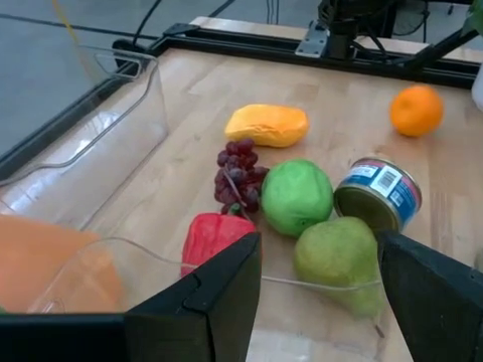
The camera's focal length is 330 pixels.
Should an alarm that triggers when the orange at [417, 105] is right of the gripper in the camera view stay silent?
No
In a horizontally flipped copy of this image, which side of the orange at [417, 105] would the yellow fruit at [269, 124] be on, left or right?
Right
